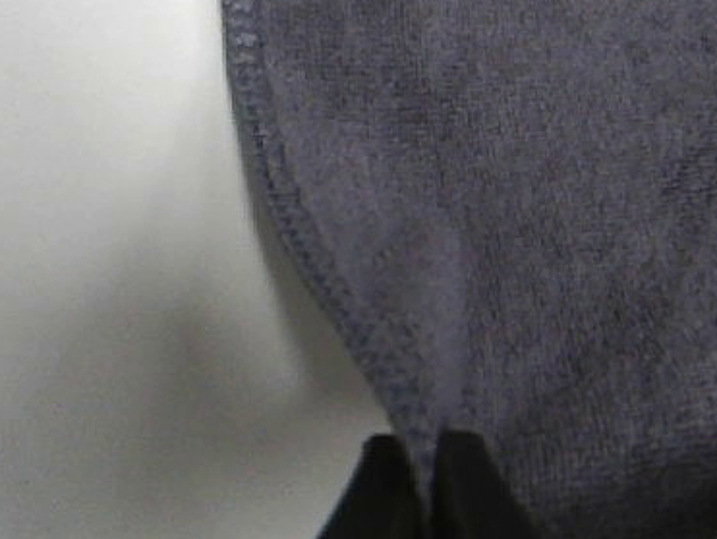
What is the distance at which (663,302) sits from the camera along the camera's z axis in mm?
176

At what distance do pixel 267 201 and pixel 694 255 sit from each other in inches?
3.25

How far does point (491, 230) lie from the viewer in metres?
0.176

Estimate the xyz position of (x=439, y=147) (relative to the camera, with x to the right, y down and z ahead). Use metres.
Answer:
(0.015, -0.023, 0.180)

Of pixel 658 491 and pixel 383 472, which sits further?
pixel 658 491

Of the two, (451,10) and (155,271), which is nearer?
(155,271)

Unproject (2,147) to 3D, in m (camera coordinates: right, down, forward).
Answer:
(-0.058, -0.020, 0.160)

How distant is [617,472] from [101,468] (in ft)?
0.277

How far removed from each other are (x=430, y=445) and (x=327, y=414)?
0.054 meters

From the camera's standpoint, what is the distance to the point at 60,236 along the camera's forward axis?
159 millimetres

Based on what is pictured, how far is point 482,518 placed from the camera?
0.094 m

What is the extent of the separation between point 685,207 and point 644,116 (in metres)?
0.021

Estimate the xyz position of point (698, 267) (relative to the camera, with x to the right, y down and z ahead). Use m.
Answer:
(0.065, 0.000, 0.180)

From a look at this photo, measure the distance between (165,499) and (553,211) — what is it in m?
0.087

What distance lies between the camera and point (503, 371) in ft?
0.539

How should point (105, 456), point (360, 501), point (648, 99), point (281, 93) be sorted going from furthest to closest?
point (648, 99) > point (281, 93) > point (105, 456) > point (360, 501)

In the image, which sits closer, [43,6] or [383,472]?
[383,472]

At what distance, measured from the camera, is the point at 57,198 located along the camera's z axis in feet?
0.525

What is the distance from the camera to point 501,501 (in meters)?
0.098

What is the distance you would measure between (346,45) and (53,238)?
65 millimetres

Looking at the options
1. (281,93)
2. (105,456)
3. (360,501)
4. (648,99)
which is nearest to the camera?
(360,501)

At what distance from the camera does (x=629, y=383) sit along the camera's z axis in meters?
0.167

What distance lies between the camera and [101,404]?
6.09 inches
